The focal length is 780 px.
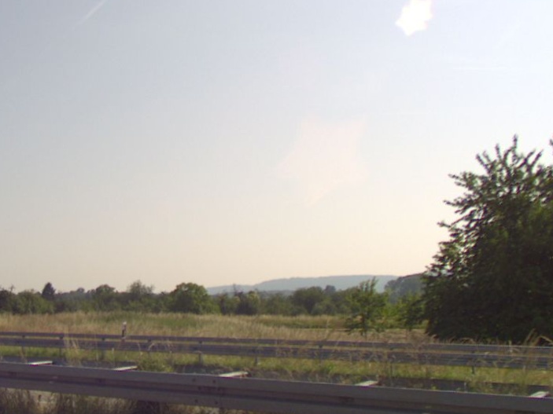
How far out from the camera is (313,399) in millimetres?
6877

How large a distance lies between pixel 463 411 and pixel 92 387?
360 cm

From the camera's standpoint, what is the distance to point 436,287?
4150cm

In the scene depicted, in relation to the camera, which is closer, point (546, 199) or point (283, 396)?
point (283, 396)

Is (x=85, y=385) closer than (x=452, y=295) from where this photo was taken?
Yes

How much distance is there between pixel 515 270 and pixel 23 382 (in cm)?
3198

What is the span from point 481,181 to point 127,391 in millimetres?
37589

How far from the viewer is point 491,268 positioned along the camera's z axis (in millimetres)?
37938

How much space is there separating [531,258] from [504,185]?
4690mm

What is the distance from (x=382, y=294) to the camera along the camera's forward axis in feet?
174

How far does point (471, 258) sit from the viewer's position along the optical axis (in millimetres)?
43868

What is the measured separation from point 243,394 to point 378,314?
4758cm

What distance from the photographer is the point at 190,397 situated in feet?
23.9

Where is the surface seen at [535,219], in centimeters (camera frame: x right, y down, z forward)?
(1068, 67, 3773)

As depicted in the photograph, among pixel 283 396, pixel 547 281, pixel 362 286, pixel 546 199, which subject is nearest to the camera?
pixel 283 396

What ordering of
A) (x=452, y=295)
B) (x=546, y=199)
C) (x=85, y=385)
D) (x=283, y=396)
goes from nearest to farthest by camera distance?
(x=283, y=396) → (x=85, y=385) → (x=452, y=295) → (x=546, y=199)

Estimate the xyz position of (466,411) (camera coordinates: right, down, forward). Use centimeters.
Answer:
(136, 149, 623)

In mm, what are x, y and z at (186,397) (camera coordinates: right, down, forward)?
(-834, 1729, 7286)

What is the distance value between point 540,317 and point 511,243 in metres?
3.99

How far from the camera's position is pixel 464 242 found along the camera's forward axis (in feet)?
144

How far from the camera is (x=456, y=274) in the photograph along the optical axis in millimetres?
42505

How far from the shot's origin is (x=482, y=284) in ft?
131
